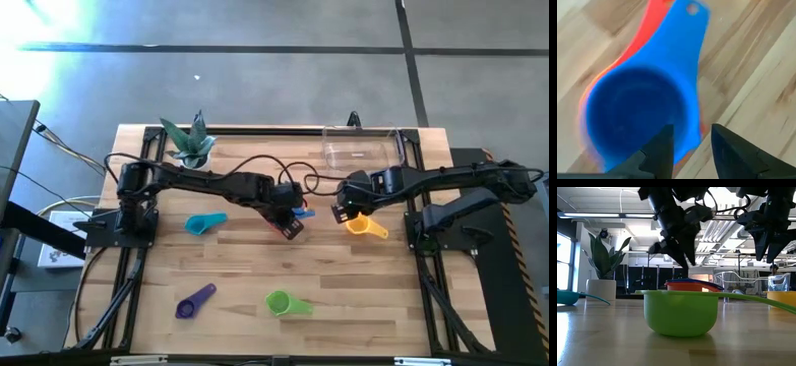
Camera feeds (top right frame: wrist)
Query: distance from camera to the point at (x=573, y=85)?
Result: The point at (x=573, y=85) lies at roughly 178 millimeters from the camera.
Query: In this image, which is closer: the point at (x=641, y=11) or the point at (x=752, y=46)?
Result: Checking the point at (x=641, y=11) against the point at (x=752, y=46), the one with less depth is the point at (x=641, y=11).
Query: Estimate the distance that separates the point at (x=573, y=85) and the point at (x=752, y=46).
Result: Between the point at (x=573, y=85) and the point at (x=752, y=46), the distance is 190 millimeters.
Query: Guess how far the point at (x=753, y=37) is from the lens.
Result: The distance from the camera to the point at (x=753, y=37) is 226 millimeters.
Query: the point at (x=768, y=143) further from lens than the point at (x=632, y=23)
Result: Yes.
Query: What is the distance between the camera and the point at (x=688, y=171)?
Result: The point at (x=688, y=171) lies at roughly 203 millimeters from the camera.
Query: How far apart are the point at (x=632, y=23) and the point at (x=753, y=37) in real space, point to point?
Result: Measured point to point, the point at (x=632, y=23) and the point at (x=753, y=37) are 133 millimeters apart.
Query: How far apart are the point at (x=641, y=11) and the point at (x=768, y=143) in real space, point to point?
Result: Measured point to point, the point at (x=641, y=11) and the point at (x=768, y=143) are 200 millimeters apart.
